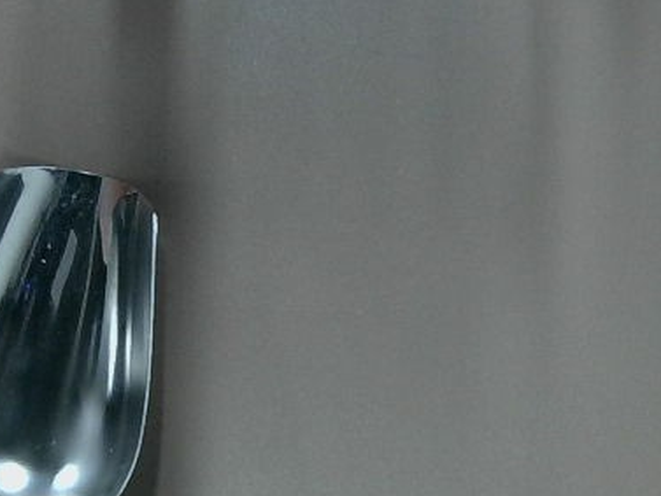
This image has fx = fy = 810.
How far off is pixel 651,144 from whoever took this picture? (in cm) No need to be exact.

I'd estimate 31 centimeters.

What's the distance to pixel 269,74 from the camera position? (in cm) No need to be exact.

It's 31 centimeters away.

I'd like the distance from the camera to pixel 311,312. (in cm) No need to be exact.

The camera is 30 centimeters from pixel 311,312.

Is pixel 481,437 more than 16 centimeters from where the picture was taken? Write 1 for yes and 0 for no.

1

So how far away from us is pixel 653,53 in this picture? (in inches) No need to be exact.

12 inches from the camera.

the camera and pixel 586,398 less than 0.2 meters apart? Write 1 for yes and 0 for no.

0

